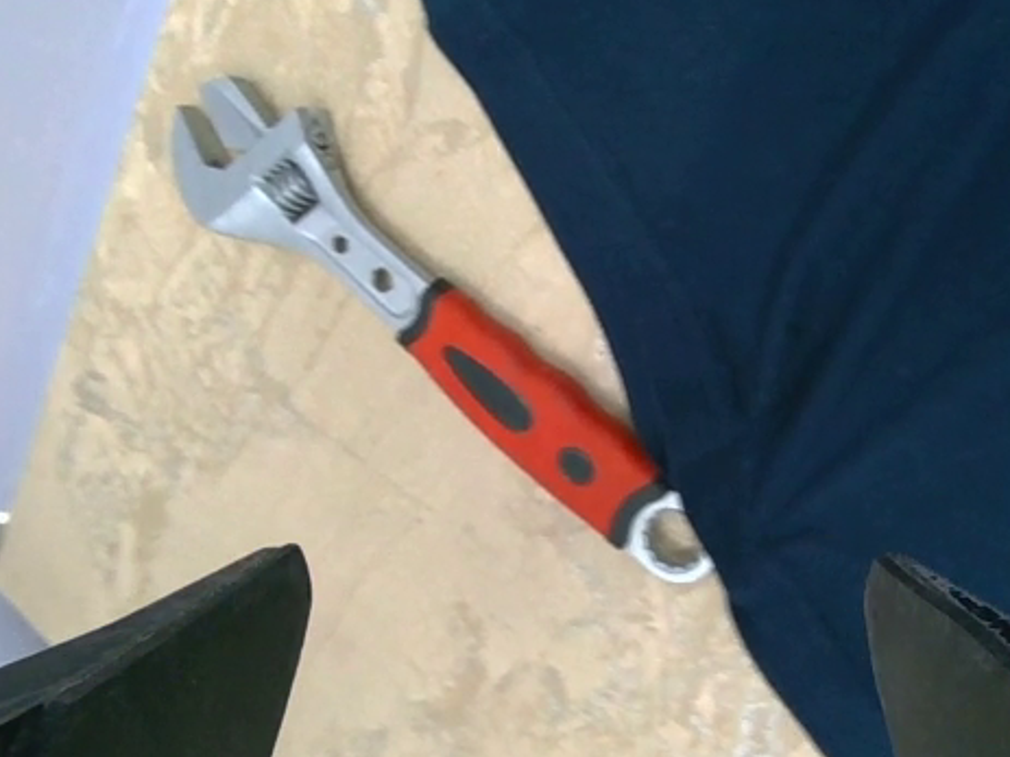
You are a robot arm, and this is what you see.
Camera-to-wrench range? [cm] about 33.7 cm
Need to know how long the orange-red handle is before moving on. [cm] about 10.0 cm
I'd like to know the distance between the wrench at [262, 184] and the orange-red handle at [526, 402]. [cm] about 12.7 cm
